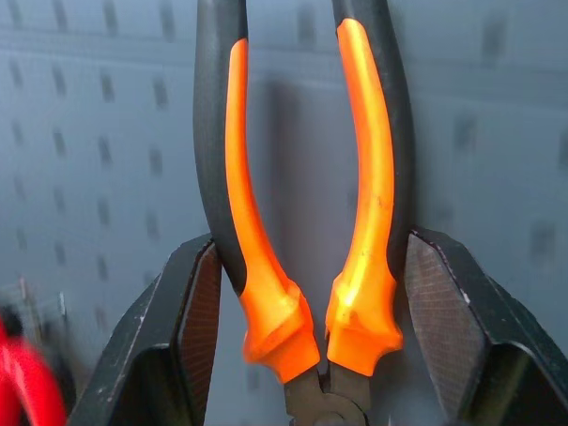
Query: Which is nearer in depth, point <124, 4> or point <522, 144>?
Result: Point <522, 144>
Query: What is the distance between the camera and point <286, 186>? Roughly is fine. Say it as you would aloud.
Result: One hundred eleven millimetres
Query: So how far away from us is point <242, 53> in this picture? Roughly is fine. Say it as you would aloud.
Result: Eighty-three millimetres
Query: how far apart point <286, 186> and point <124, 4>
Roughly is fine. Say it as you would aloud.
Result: Seventy-eight millimetres
